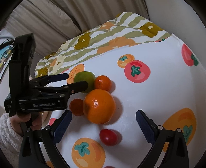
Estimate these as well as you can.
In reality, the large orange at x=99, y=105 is 55 millimetres wide.
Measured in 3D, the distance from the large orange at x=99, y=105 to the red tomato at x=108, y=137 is 54 millimetres.
